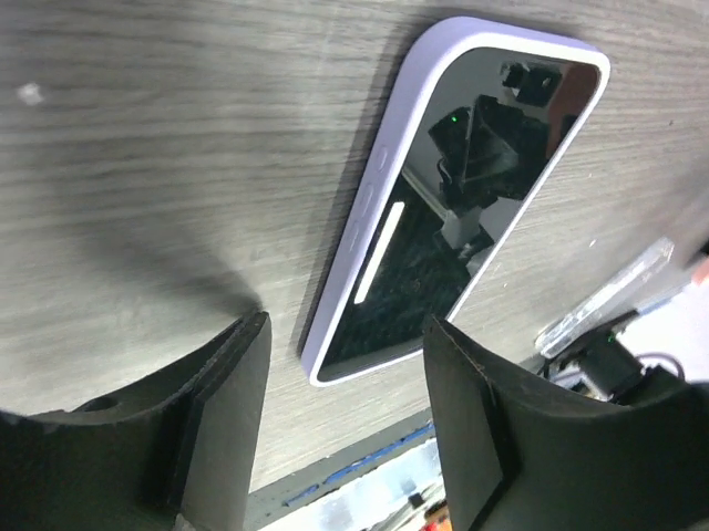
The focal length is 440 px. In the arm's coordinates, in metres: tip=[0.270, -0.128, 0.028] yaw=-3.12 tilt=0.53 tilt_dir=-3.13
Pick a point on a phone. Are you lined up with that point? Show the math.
Phone: pixel (491, 100)
Where the gripper would land: (337, 308)
Gap right in the image: about 0.047 m
Gap up in the image: about 0.067 m
Image right, in the arm's axes = (cos(yaw), sin(yaw)) = (cos(-3.12), sin(-3.12)) = (-1.000, -0.022)
Image up, in the arm's axes = (-sin(yaw), cos(yaw)) = (0.022, -1.000)
Move = gap right * image right + gap up * image up = 0.047 * (-1.000, -0.022) + 0.067 * (0.022, -1.000) = (-0.046, -0.068) m
New position = tip + move = (0.270, -0.128) + (-0.046, -0.068) = (0.224, -0.196) m
Length of the move = sqrt((-0.046)^2 + (-0.068)^2) = 0.082 m
Lined up (within 0.02 m)? 0.082 >= 0.02, so no
